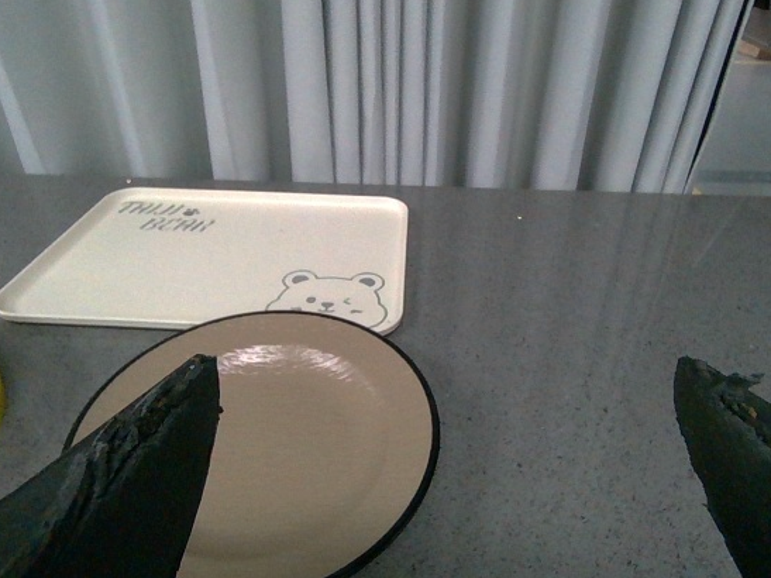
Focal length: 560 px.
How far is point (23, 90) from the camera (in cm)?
70.4
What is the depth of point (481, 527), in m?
0.33
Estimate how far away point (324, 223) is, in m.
0.65
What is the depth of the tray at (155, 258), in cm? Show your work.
Actual size ≈ 37.1 cm
Opposite edges: (43, 253), (403, 267)
Size in the image = √((403 - 43)² + (267 - 253)²) = 360 px
Depth = focal length · actual size / size in the image = 560 · 37.1 / 360 = 57.7 cm
